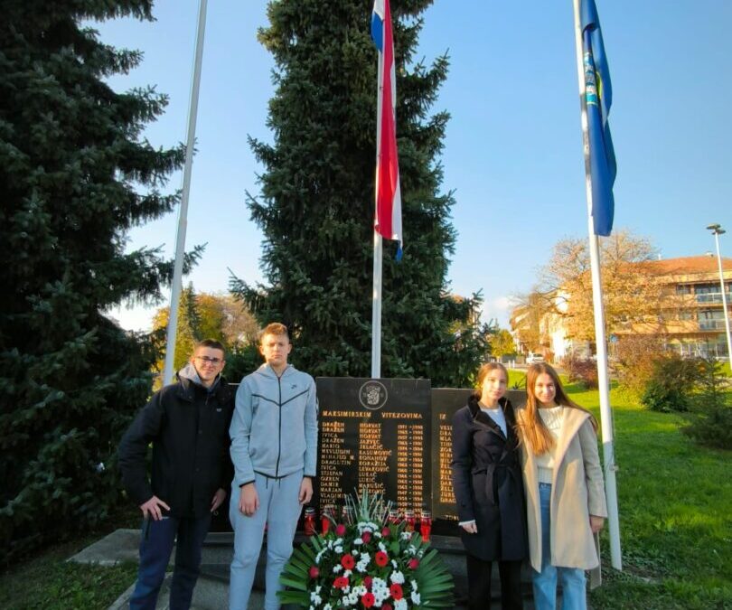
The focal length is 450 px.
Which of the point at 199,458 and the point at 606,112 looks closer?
the point at 199,458

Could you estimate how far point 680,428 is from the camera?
10625 mm

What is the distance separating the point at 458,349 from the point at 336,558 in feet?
15.2

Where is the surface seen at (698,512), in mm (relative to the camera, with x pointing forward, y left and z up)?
(5945, -4370, -2735)

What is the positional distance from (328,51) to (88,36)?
349 centimetres

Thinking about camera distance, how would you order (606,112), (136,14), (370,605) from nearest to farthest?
(370,605) → (606,112) → (136,14)

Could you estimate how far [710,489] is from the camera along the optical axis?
7027 millimetres

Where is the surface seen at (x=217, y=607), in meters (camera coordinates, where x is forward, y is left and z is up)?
(3.73, 1.23, -2.50)

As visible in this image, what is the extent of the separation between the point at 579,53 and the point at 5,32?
6.90 metres

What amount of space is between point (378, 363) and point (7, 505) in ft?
13.3

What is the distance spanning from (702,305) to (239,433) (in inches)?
2022

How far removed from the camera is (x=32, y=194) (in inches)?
194

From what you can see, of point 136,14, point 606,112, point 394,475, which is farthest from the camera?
point 136,14

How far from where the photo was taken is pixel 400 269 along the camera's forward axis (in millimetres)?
7520

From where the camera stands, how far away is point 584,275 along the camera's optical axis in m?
30.1

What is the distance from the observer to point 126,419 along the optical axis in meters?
5.41

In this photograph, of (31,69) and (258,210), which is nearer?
(31,69)

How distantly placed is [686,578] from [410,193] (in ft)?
19.4

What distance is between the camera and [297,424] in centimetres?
324

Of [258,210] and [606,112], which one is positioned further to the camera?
[258,210]

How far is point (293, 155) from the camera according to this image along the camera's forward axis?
7.36 m

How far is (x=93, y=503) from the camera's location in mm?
5223

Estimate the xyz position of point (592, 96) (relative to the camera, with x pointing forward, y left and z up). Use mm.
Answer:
(5008, -2509, 2314)
